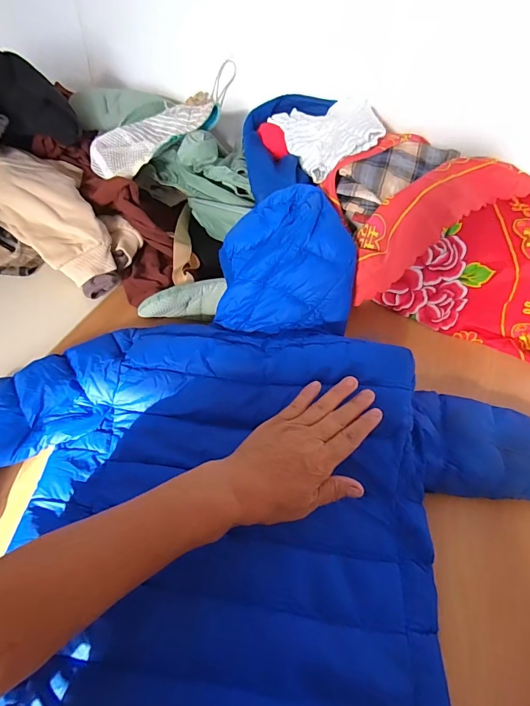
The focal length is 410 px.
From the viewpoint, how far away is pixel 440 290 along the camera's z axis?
1.818 ft

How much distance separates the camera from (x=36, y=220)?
1.867ft

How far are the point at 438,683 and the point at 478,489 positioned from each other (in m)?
0.175

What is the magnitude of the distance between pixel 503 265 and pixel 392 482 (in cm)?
33.4

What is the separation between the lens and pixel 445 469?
0.419 metres

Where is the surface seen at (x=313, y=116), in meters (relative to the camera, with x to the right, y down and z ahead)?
(0.077, -0.373, 0.643)

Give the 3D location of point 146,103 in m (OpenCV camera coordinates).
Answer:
(-0.197, -0.416, 0.678)

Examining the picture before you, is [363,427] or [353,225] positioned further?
[353,225]

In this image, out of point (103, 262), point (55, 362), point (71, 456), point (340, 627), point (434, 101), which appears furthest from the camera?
point (434, 101)

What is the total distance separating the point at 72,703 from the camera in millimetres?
296

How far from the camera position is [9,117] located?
585mm

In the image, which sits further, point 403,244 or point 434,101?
point 434,101

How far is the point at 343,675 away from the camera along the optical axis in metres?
0.318

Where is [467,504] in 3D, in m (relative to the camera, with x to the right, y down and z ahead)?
(0.213, 0.160, 0.430)

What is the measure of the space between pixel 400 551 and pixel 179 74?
827 mm

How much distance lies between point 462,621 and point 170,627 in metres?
0.257

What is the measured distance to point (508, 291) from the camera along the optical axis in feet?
1.785

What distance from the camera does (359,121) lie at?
57.4 centimetres

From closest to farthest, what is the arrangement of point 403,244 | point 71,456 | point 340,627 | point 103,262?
point 340,627, point 71,456, point 403,244, point 103,262

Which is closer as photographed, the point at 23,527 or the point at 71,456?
the point at 23,527

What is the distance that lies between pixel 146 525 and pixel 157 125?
0.589 metres

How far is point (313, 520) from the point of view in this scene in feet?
1.267

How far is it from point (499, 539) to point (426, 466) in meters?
0.102
